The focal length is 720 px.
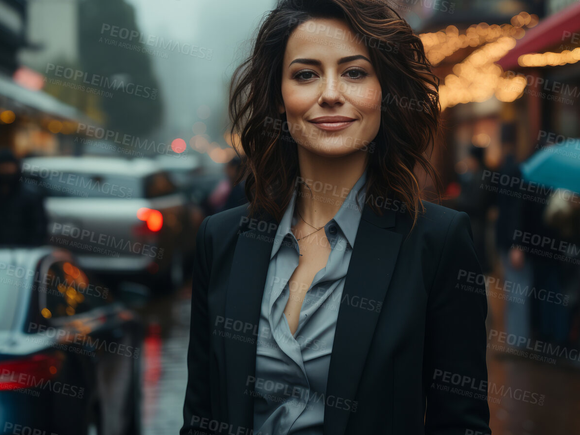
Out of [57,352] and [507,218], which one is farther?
[507,218]

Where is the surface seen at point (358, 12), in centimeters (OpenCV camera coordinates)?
(17, -52, 183)

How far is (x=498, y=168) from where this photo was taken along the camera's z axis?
35.4ft

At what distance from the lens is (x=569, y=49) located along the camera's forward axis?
340 inches

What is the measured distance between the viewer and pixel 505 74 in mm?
13945

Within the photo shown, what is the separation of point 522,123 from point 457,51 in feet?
7.31

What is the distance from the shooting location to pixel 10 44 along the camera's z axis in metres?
23.0

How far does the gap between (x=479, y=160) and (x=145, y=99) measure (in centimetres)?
6917

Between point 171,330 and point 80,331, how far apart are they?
5.03 metres

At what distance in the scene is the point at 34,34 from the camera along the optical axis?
50.7m

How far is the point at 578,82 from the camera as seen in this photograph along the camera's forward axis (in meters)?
11.8

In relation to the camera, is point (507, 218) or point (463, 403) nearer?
point (463, 403)

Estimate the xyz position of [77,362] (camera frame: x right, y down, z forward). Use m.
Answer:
(-1.13, 0.77, 3.92)

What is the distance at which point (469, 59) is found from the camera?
16.0 metres

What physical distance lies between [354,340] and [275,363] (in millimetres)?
219

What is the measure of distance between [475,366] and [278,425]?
0.50 m

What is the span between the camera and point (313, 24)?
187 centimetres

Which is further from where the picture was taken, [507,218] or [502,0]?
[502,0]

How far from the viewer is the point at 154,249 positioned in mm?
11068

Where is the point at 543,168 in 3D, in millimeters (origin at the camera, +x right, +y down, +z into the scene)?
(1687, -329, 4734)

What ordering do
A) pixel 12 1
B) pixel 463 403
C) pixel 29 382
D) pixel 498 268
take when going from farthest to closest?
pixel 12 1
pixel 498 268
pixel 29 382
pixel 463 403

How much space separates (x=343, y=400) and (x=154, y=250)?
9.65 m

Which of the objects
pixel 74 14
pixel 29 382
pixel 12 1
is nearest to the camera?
pixel 29 382
